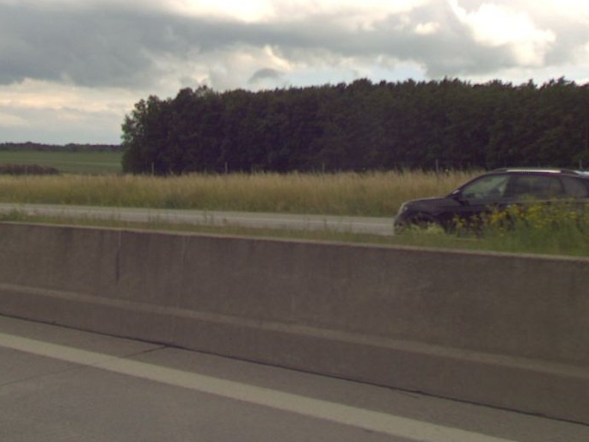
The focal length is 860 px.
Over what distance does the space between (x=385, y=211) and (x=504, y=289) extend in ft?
84.1

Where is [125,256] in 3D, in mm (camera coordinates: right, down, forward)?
(-1506, 303, 7553)

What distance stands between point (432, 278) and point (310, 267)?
97 cm

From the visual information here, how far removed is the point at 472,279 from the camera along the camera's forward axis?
560cm

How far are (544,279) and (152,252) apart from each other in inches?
133

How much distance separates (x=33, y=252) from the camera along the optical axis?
27.3 feet

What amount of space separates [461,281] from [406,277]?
37 cm

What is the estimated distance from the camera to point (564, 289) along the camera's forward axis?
523cm

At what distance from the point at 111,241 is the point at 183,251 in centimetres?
94

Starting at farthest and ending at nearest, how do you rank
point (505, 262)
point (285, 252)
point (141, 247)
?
point (141, 247) > point (285, 252) > point (505, 262)

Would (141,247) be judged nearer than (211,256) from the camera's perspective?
No

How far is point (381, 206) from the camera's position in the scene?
31.6m

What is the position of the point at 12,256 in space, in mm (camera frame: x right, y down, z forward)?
(-2863, 353, 8551)

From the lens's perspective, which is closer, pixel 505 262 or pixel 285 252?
pixel 505 262

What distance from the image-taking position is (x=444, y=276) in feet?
18.7

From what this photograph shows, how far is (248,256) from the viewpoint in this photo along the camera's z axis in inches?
264

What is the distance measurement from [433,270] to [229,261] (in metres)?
1.77

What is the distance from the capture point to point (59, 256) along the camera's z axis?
8.06m

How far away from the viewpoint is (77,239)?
799cm

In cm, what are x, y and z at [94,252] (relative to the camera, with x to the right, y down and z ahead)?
(-185, 28, 781)

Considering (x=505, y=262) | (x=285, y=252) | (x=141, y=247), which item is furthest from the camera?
(x=141, y=247)

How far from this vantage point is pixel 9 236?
8575 mm
